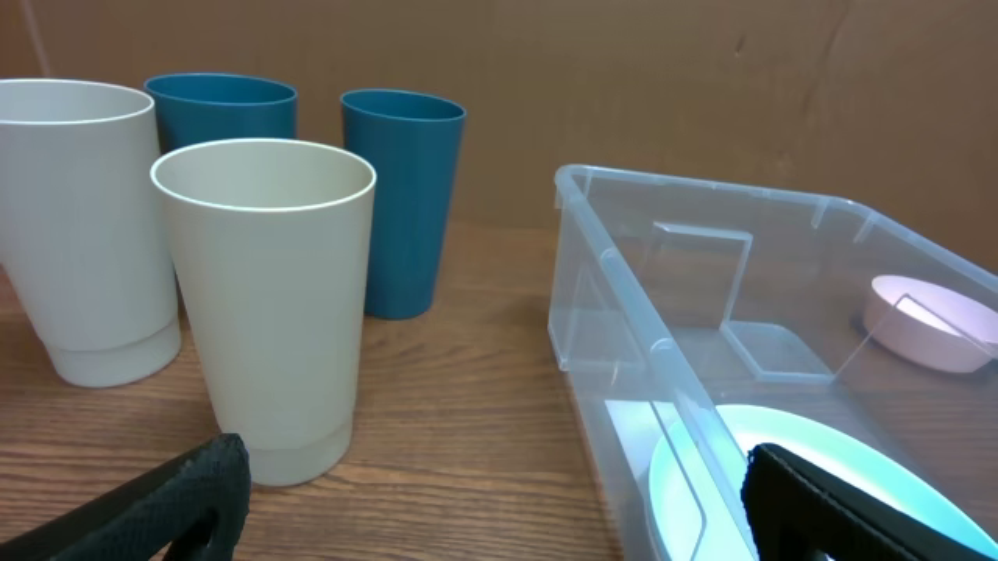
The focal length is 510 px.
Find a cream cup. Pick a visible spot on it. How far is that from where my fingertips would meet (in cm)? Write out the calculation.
Where the fingertips would meet: at (496, 461), depth ≈ 9.5 cm
Cream cup: at (267, 296), depth ≈ 20.7 cm
Ahead = object depth − fingertip depth = 20.7 − 9.5 = 11.2 cm
Right of the fingertips ≈ -9.5 cm
Down from the fingertips ≈ -2.8 cm
Distance = √(ahead² + right² + down²) = √(11.2² + (-9.5)² + (-2.8)²) = 15.0 cm
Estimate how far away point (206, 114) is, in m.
0.30
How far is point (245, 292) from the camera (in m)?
0.20
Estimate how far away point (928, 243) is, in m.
0.38
